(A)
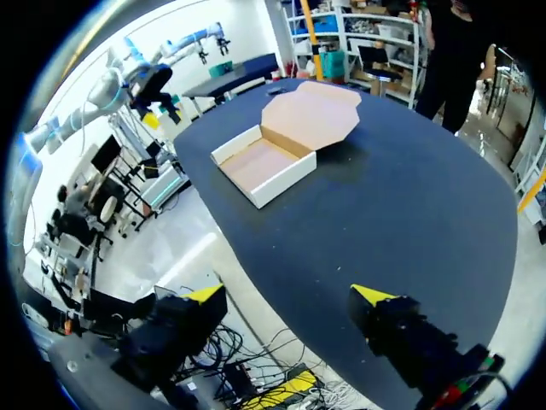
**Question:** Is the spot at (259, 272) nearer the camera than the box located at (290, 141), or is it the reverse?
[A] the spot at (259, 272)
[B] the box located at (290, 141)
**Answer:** [A] the spot at (259, 272)

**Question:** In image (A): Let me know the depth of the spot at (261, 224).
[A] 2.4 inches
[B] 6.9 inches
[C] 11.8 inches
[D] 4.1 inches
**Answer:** [C] 11.8 inches

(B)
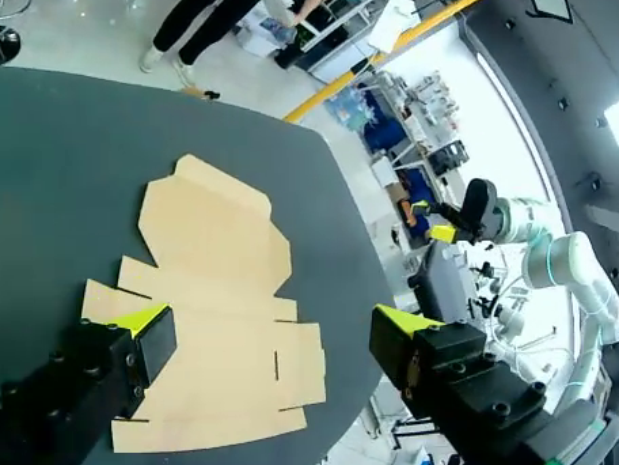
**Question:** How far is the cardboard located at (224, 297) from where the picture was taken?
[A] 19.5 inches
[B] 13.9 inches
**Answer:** [B] 13.9 inches

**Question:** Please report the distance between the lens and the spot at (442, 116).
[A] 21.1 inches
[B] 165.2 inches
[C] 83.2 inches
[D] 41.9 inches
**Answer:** [B] 165.2 inches

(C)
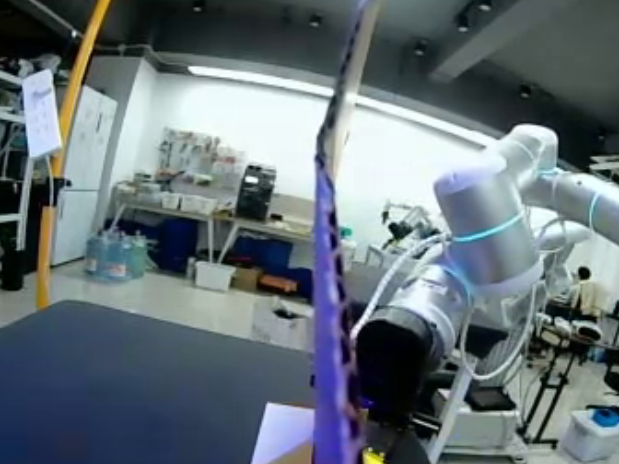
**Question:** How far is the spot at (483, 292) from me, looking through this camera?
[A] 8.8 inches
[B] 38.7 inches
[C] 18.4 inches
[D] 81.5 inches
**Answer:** [C] 18.4 inches

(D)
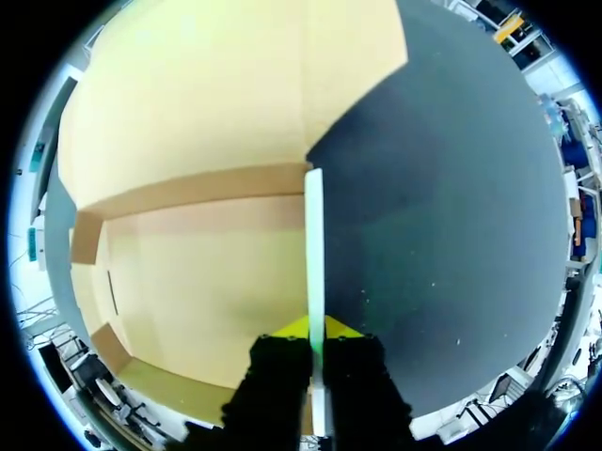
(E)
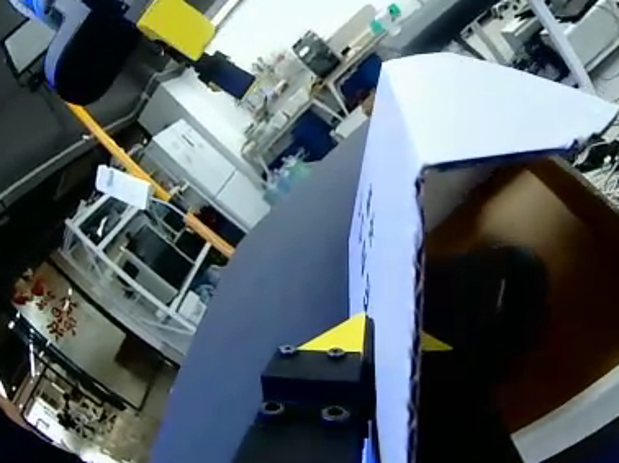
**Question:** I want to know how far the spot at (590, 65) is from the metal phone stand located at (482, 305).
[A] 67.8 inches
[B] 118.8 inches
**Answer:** [A] 67.8 inches

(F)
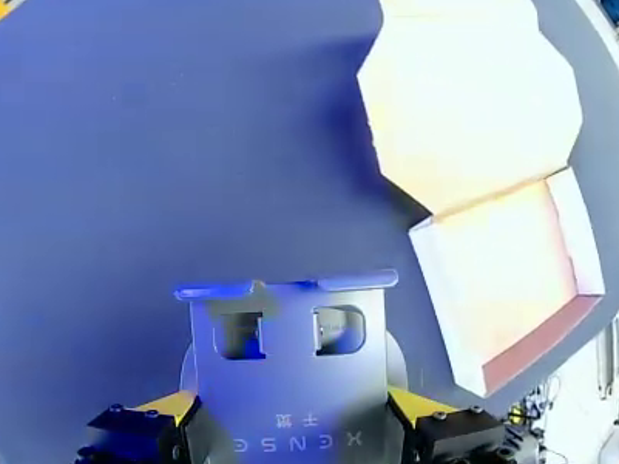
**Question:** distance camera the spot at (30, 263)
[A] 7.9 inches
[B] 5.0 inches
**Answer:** [A] 7.9 inches

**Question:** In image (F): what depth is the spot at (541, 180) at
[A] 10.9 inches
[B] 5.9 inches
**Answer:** [A] 10.9 inches

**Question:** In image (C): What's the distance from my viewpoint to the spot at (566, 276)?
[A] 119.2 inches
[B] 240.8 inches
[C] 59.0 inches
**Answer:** [C] 59.0 inches

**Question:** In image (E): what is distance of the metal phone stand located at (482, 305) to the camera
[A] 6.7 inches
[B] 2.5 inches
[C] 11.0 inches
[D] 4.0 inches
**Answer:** [A] 6.7 inches

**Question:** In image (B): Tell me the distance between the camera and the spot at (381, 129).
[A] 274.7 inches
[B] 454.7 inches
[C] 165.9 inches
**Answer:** [C] 165.9 inches

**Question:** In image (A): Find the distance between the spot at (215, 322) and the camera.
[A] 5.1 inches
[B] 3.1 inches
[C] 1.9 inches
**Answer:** [B] 3.1 inches

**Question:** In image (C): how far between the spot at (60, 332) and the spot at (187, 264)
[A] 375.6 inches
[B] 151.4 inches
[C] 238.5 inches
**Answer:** [B] 151.4 inches

